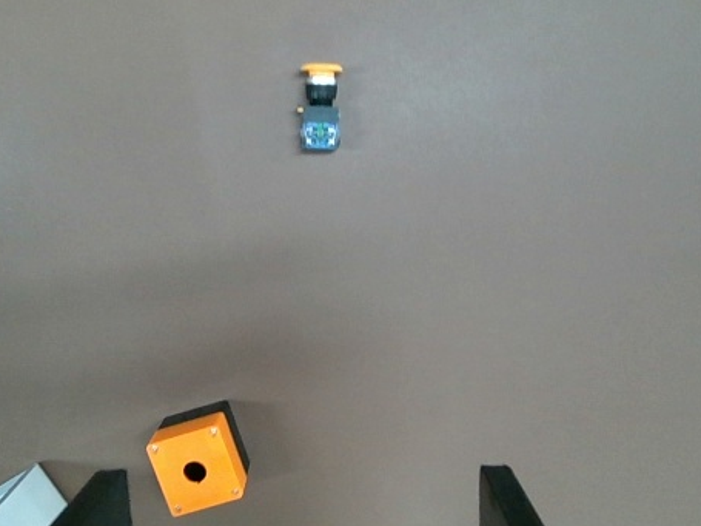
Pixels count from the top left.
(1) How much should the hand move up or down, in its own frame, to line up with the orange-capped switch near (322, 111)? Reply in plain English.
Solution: In the end effector's frame, the vertical correction needed to align with the orange-capped switch near (322, 111) is 151 millimeters up.
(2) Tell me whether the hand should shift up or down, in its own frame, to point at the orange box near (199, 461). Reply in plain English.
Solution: For pointing at the orange box near (199, 461), the required vertical shift in the end effector's frame is down.
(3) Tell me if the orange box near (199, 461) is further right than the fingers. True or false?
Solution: False.
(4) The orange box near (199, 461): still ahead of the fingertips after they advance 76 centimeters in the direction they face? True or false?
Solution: False.
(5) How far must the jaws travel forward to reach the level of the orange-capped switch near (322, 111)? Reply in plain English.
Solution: For the fingertips to be even with the orange-capped switch near (322, 111), the arm must advance 398 millimeters.
